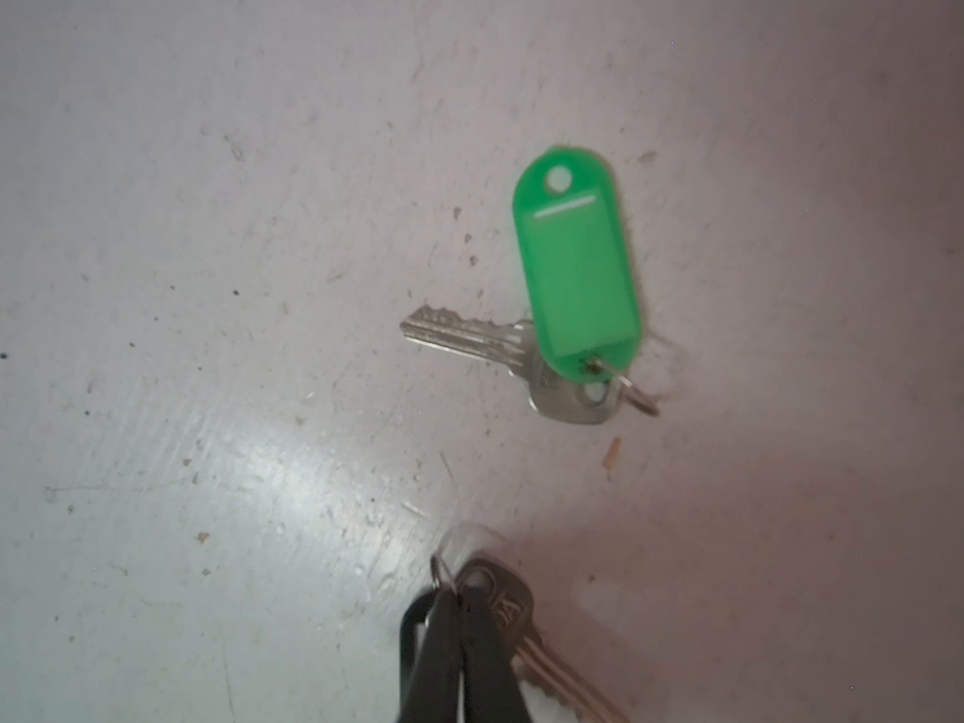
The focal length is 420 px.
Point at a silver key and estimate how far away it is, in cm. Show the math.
Position in the image: (505, 345)
Opposite edges: (425, 305), (613, 411)
Apparent size = sqrt((613 - 425)^2 + (411 - 305)^2) = 216 px
Actual size: about 5.2 cm
Distance from the camera = focal length * actual size / apparent size = 420 * 5.2 / 216 = 10.1 cm
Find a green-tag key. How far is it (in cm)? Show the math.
Position in the image: (563, 204)
Opposite edges: (529, 295), (631, 275)
Apparent size = sqrt((631 - 529)^2 + (295 - 275)^2) = 104 px
Actual size: about 2.3 cm
Distance from the camera = focal length * actual size / apparent size = 420 * 2.3 / 104 = 9.3 cm
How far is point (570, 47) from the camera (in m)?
0.098
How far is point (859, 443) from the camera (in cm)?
9.1
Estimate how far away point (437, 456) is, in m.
0.108
